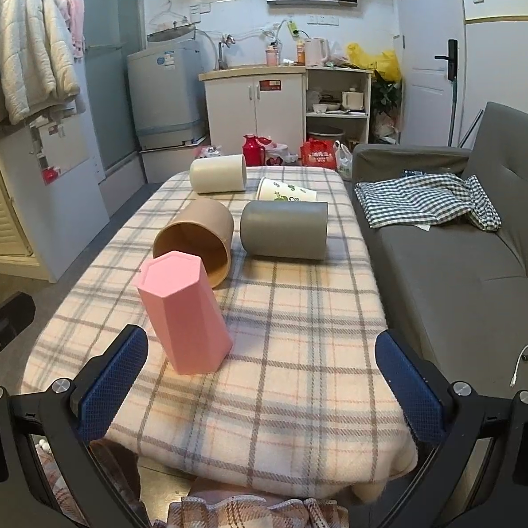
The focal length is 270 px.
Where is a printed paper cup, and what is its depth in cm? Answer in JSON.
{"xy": [285, 191], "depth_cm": 37.6}
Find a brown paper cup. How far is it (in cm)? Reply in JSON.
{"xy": [196, 237], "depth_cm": 36.6}
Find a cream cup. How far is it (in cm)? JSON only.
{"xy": [218, 180], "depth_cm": 49.1}
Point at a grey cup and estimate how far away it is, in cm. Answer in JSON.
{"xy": [285, 229], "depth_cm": 31.0}
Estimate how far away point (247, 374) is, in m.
0.219
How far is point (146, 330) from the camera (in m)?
0.261
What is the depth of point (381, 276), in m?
0.724
